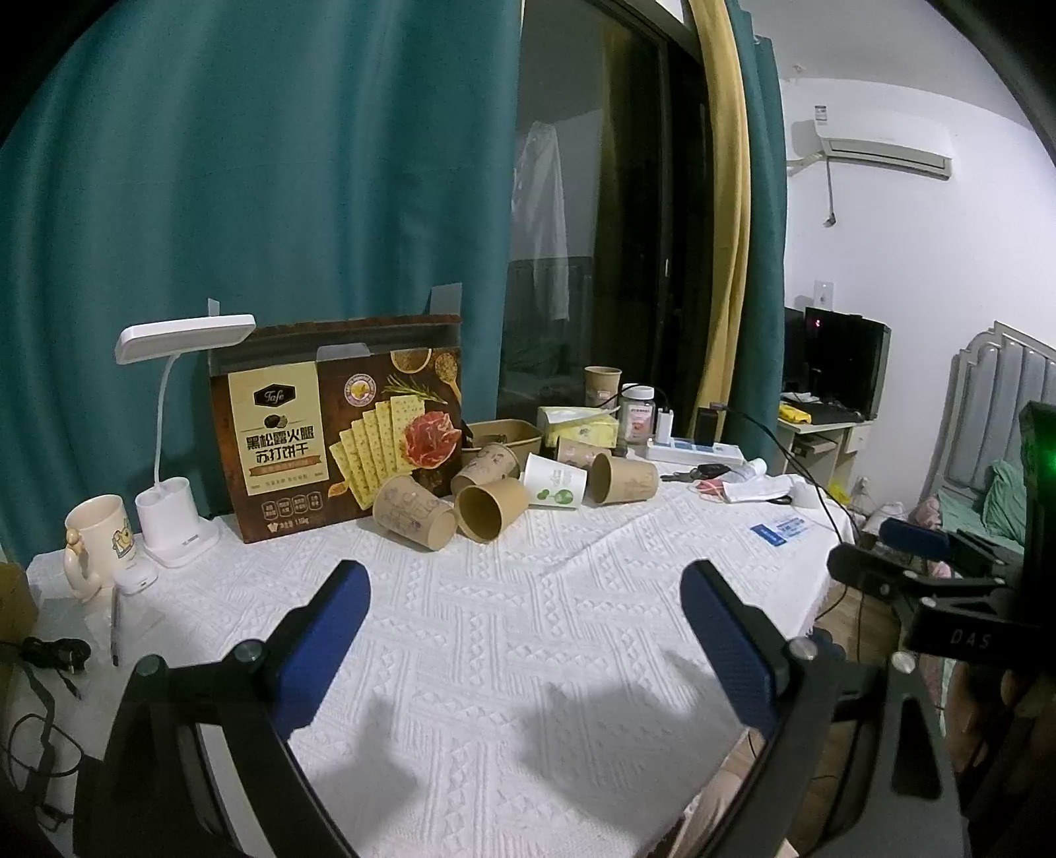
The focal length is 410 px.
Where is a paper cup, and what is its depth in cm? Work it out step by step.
Pixel: (408, 511)
Endpoints: (379, 490), (450, 538)
Apparent span = √((450 - 379)² + (538 - 490)²) = 86 px
True span ≈ 10.2 cm
Depth = focal length × true span / apparent span = 410 × 10.2 / 86 = 48.6 cm
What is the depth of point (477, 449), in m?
0.614
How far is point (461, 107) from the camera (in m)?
0.446
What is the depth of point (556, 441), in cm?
66.5
